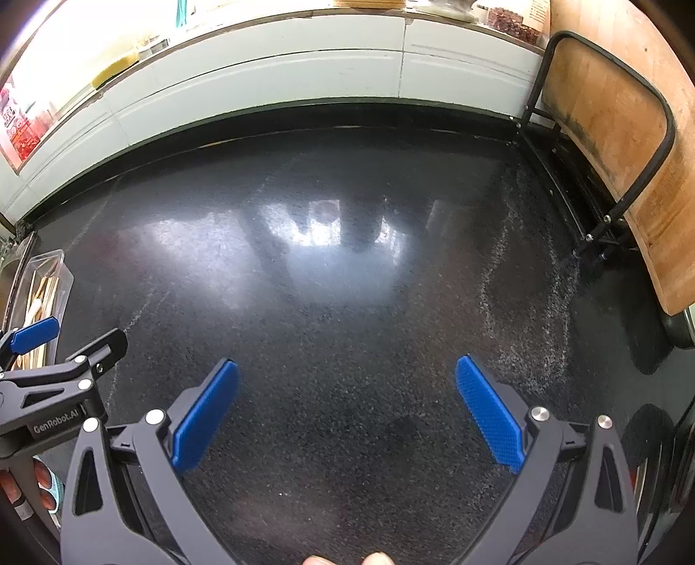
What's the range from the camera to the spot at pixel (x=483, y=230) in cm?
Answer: 24 cm
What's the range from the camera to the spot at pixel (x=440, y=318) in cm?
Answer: 20 cm
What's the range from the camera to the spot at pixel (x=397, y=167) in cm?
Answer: 28 cm
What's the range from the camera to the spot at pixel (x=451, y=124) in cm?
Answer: 31 cm
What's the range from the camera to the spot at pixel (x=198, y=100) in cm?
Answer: 26 cm
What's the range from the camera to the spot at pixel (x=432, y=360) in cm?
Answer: 19 cm
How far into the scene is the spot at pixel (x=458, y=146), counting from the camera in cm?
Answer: 31 cm
